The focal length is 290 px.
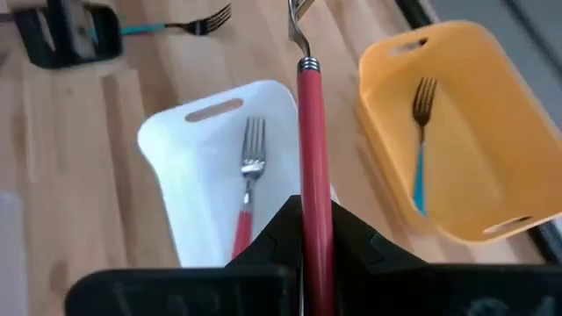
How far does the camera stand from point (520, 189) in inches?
11.30

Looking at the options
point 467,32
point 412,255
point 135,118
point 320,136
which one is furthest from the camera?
point 135,118

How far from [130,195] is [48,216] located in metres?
0.084

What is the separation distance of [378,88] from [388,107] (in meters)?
0.027

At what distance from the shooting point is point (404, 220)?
0.305m

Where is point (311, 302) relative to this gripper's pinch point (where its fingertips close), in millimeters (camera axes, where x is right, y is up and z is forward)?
(-4, -17, -38)

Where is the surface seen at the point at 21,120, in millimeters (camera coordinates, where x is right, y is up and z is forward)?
(-307, 44, 327)

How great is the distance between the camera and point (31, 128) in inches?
12.77

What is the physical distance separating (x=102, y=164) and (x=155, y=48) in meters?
0.161

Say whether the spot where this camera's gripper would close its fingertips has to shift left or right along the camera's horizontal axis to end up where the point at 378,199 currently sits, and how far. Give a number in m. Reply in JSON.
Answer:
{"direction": "right", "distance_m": 0.090}

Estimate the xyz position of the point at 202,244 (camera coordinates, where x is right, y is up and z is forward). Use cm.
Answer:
(-8.5, -8.7, 28.9)

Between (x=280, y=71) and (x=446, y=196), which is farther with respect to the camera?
(x=280, y=71)

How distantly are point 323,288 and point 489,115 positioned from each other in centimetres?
32.2

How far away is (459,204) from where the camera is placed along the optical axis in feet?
1.009

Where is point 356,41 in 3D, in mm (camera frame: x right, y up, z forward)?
(94, 156, 377)

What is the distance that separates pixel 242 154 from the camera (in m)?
0.303

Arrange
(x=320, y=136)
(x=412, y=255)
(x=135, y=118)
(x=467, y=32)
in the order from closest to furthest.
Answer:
(x=412, y=255) → (x=320, y=136) → (x=467, y=32) → (x=135, y=118)

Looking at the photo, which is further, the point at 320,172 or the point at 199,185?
the point at 199,185

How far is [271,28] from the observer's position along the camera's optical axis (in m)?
0.380

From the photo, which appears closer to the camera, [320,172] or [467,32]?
[320,172]

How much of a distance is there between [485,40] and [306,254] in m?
0.317

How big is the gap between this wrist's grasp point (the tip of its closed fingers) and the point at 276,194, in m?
0.200

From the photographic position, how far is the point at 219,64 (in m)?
0.360

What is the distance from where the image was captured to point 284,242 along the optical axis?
0.223ft

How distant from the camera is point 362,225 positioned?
0.078m

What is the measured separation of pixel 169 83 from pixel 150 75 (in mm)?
27

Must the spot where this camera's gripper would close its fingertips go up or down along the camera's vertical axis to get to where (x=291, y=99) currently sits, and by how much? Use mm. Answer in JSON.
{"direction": "up", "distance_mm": 71}
